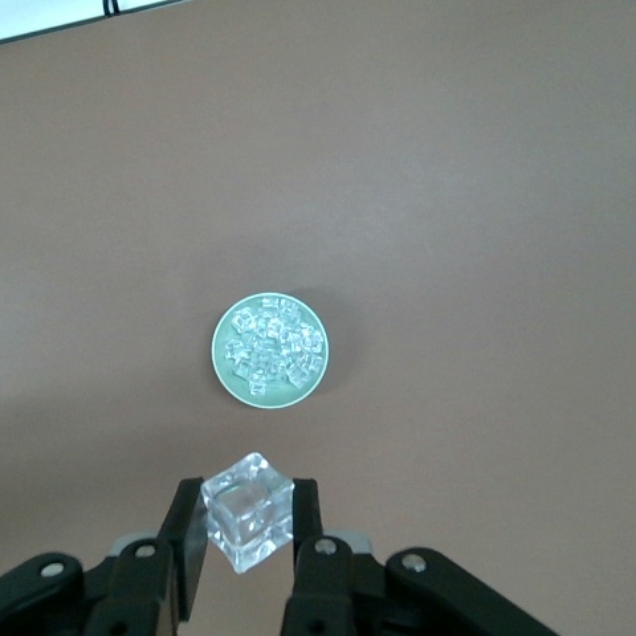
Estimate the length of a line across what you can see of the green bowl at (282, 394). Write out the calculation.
True span ≈ 13.6 cm
Edge pixels: (212, 351), (327, 351)
Apparent span = 327 - 212 = 115 px
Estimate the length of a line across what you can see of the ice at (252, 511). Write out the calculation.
True span ≈ 3.0 cm
Edge pixels: (224, 471), (278, 548)
Apparent span = √((278 - 224)² + (548 - 471)²) = 94 px
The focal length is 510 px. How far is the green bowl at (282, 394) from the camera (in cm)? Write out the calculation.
Depth = focal length · true span / apparent span = 510 · 13.6 / 115 = 60.3 cm
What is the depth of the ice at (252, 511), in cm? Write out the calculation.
Depth = focal length · true span / apparent span = 510 · 3.0 / 94 = 16.3 cm
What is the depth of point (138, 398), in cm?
65.3
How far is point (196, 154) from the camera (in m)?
0.63
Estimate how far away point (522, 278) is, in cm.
62.8
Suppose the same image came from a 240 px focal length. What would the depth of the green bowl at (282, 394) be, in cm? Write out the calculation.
Depth = focal length · true span / apparent span = 240 · 13.6 / 115 = 28.4 cm
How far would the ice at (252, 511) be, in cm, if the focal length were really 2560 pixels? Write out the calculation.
Depth = focal length · true span / apparent span = 2560 · 3.0 / 94 = 81.7 cm
